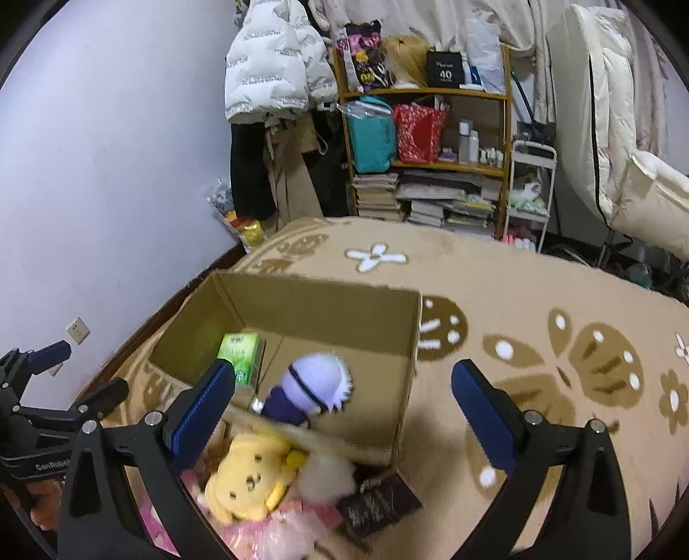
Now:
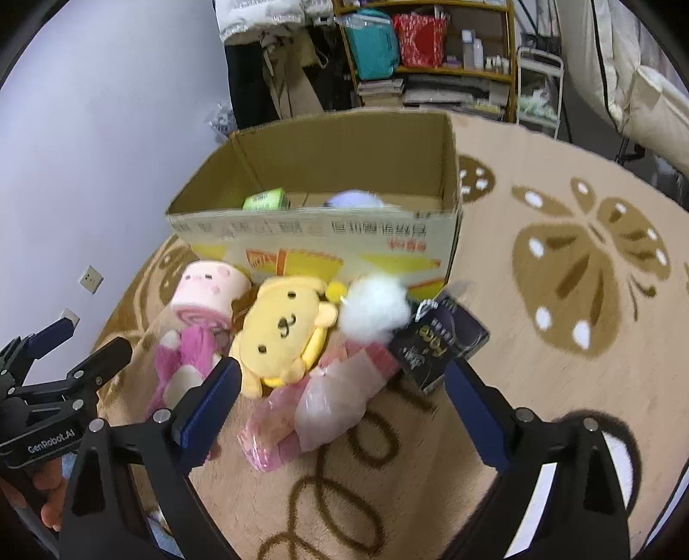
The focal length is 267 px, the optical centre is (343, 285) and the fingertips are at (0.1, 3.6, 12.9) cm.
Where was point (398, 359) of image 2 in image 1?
[344, 515]
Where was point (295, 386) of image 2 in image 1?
[258, 523]
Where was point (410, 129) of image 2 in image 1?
[381, 303]
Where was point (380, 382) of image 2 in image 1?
[326, 532]
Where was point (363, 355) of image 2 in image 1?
[313, 513]
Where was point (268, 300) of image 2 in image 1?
[238, 457]
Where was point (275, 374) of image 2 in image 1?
[243, 511]
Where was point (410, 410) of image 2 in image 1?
[352, 549]
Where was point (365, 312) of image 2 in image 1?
[316, 485]
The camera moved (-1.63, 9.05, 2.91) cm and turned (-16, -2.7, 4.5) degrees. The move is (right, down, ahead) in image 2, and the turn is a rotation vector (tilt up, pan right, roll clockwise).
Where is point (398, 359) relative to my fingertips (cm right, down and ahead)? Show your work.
In image 1: (344, 515)
Lens distortion: too large to triangulate
Estimated depth: about 17.9 cm
Right of the camera: about 3.9 cm
Down from the camera: about 5.1 cm
From the fingertips = (right, down, depth) - fingertips = (3.9, 5.1, 17.9) - (0.1, 3.6, 12.9) = (3.8, 1.5, 5.0) cm
Between the fingers? no
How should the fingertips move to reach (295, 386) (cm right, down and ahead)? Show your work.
In image 1: (258, 523)
Lens distortion: too large to triangulate
Estimated depth: about 18.0 cm
Right of the camera: about -3.5 cm
Down from the camera: about 7.3 cm
From the fingertips = (right, down, depth) - fingertips = (-3.5, 7.3, 18.0) - (0.1, 3.6, 12.9) = (-3.6, 3.7, 5.1) cm
Between the fingers? no
